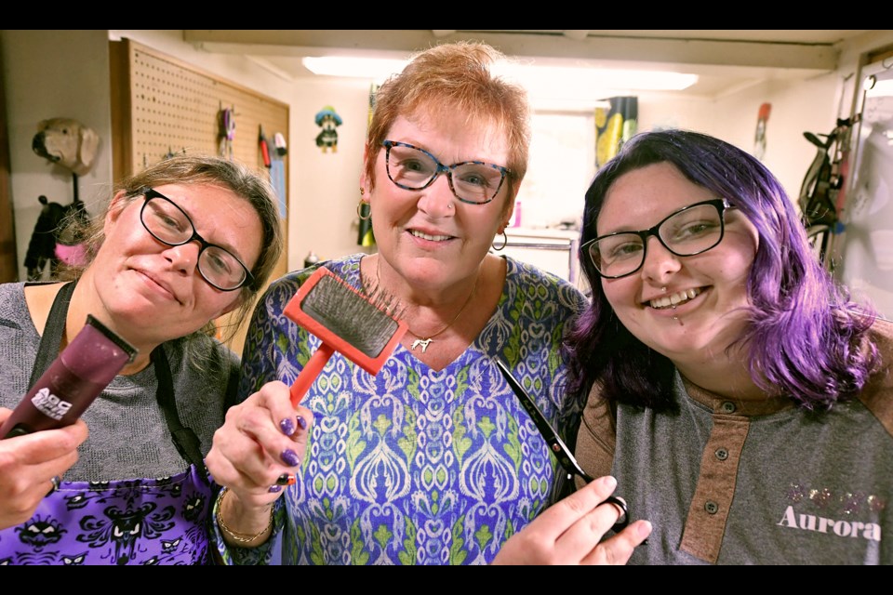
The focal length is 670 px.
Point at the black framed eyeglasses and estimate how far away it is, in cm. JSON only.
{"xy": [668, 231], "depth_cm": 56.0}
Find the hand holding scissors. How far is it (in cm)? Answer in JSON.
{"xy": [559, 443], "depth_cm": 65.6}
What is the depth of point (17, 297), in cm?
64.7
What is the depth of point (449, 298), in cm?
73.7
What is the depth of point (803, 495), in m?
0.559
